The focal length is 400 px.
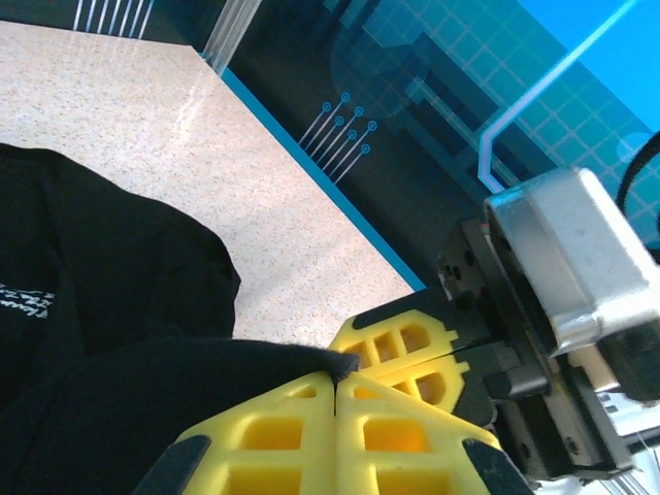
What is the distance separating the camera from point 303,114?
787 millimetres

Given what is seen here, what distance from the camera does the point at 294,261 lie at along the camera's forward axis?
567mm

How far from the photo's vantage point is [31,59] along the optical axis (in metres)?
0.50

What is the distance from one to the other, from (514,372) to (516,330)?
1.5 cm

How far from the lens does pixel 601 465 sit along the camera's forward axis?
0.431 feet

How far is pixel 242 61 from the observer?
81.6 cm

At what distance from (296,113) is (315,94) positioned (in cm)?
5.7

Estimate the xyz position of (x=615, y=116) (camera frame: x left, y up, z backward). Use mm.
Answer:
(-396, 182, -551)

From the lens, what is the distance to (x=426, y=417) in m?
0.07

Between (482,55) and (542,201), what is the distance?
0.60 m

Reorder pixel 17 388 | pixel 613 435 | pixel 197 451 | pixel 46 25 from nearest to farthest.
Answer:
pixel 197 451, pixel 613 435, pixel 17 388, pixel 46 25

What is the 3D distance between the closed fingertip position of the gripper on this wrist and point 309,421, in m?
0.03

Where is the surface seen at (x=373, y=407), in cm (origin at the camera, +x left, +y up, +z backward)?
(-0.8, -2.9, -7.3)

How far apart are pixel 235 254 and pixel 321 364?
0.43 meters

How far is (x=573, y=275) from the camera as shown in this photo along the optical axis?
98mm

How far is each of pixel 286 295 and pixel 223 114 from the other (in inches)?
14.31

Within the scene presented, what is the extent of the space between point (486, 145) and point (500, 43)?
5.86 inches

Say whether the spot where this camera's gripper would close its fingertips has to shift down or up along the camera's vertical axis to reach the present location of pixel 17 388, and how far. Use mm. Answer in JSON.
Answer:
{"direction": "down", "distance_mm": 60}

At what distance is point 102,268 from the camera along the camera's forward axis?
1.209 ft

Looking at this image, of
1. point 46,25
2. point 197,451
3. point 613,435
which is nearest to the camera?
point 197,451

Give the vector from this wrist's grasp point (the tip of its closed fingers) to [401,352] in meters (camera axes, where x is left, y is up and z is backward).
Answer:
(-0.026, -0.005, -0.058)

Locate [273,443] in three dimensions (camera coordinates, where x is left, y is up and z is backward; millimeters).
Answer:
(10, -36, -73)

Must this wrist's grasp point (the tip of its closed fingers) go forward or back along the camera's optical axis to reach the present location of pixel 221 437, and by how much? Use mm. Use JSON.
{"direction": "back", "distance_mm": 30}

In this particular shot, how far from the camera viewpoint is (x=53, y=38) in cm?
54.8

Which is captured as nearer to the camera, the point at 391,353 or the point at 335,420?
the point at 335,420

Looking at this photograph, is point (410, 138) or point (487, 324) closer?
point (487, 324)

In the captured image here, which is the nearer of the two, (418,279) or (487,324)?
(487,324)
